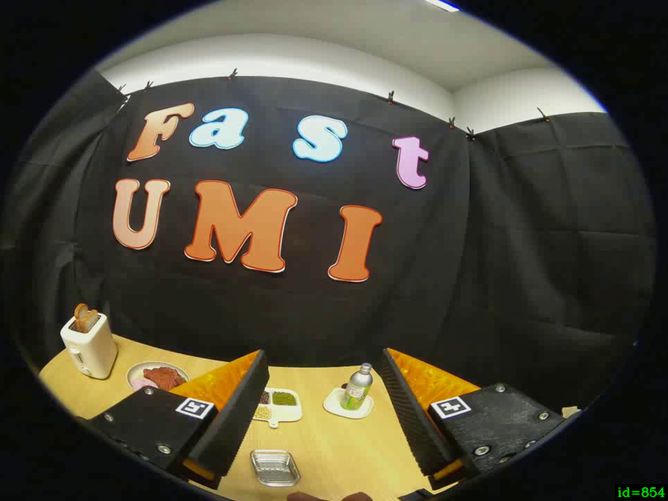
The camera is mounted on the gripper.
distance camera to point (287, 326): 76.6 centimetres.
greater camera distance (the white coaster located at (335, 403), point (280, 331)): Point (280, 331).
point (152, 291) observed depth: 64.6 centimetres.
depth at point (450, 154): 84.3 centimetres.
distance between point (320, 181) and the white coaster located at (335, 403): 78.2 centimetres.
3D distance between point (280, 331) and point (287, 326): 3.6 centimetres.
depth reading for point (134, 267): 62.2 centimetres.
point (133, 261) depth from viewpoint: 61.9 centimetres.
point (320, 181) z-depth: 74.1 centimetres.
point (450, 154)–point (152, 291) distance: 139.3 centimetres.
